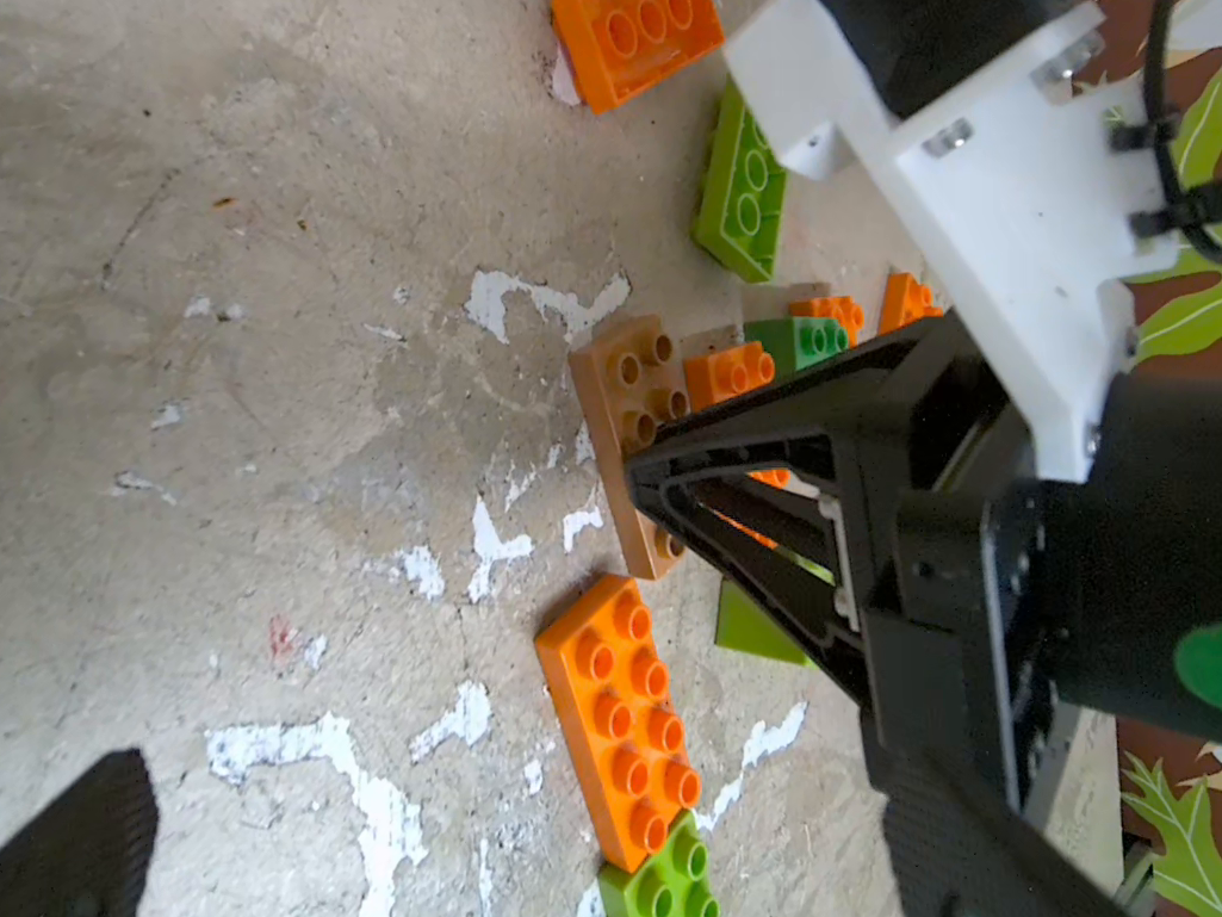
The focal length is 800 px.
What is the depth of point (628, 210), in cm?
24.2
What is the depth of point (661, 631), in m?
0.238
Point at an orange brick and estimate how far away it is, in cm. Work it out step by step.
Position in the image: (601, 665)
Opposite edges: (583, 596), (659, 847)
Span in the image = sqrt((659 - 583)**2 + (847 - 596)**2) = 262 px
Real span ~ 6.7 cm
Distance from the camera = focal length * real span / span in the image = 800 * 6.7 / 262 = 20.5 cm
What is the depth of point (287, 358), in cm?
16.4
